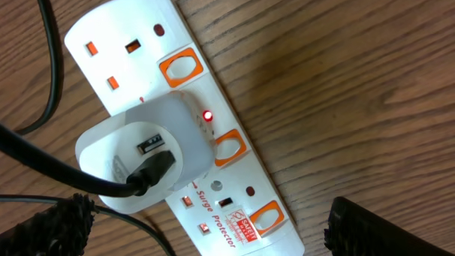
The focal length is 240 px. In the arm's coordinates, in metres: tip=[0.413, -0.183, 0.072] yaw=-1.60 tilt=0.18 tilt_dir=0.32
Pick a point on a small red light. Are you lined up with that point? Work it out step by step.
Small red light: at (207, 113)
Spot straight below the gripper: (218, 154)
Error right in the picture ≈ -0.007 m
Error up in the picture ≈ 0.025 m
Picture right, in the arm's axes = (cos(yaw), sin(yaw)) = (cos(-1.60), sin(-1.60)) = (-0.029, -1.000)
Picture up, in the arm's axes = (-sin(yaw), cos(yaw)) = (1.000, -0.029)
Move = error right × picture right + error up × picture up = -0.007 × (-0.029, -1.000) + 0.025 × (1.000, -0.029) = (0.025, 0.006) m
New position = tip + move = (0.413, -0.183) + (0.025, 0.006) = (0.438, -0.177) m
Distance to move = √(0.025² + 0.006²) = 0.026 m
Lined up (within 0.02 m)? 0.026 ≥ 0.02, so no
